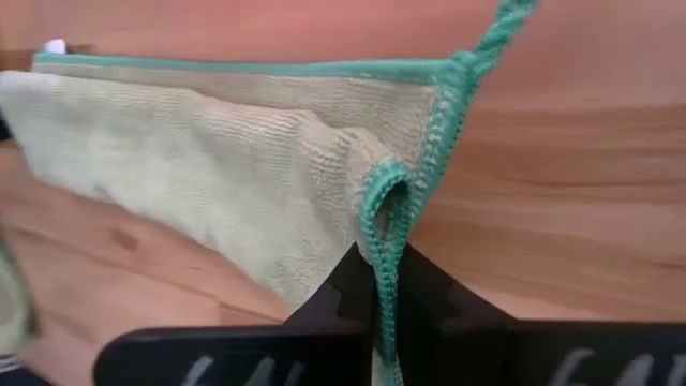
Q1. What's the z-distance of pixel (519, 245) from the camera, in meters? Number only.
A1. 0.152

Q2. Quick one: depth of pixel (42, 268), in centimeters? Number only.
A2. 37.8

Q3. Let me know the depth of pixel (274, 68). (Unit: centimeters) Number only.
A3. 18.1

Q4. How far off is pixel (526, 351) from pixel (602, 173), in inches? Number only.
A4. 5.0

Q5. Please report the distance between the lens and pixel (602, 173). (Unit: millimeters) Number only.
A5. 131

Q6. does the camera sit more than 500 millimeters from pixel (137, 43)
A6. no

